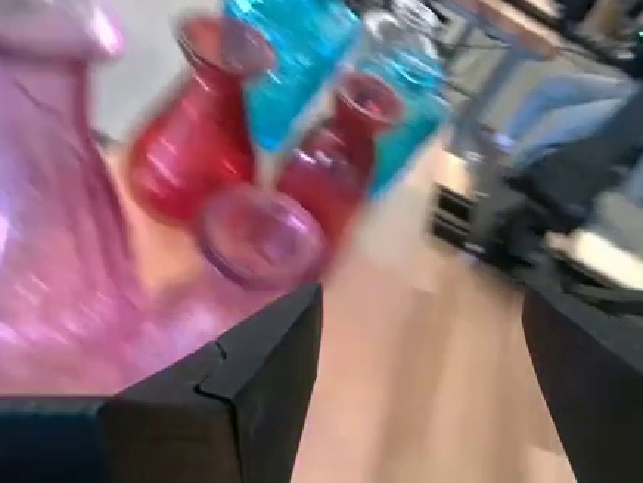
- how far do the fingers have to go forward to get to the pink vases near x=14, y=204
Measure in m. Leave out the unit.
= 0.025
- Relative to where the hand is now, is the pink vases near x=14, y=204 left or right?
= left
